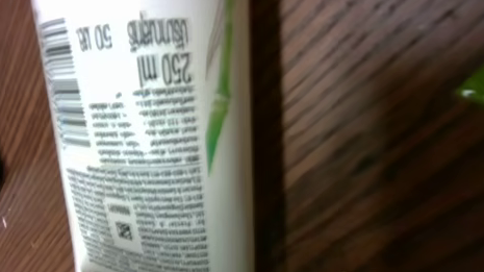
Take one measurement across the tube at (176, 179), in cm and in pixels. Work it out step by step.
Physical span ≈ 4.7 cm
Edge pixels: (62, 183), (251, 178)
Apparent span = √((251 - 62)² + (183 - 178)²) = 189 px
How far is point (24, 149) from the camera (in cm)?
16.8
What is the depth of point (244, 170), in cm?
7.7
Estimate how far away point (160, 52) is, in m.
0.064
